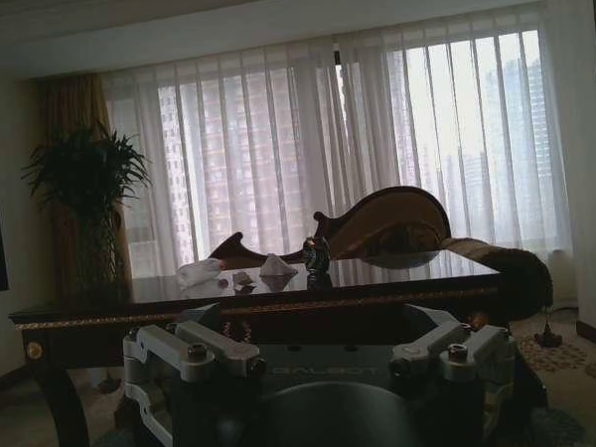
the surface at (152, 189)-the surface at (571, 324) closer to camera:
The surface at (571, 324).
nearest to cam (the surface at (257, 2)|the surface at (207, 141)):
The surface at (257, 2).
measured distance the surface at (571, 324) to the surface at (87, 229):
3.30 m.
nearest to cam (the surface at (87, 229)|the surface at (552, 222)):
The surface at (87, 229).
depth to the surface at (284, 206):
3.13 m.
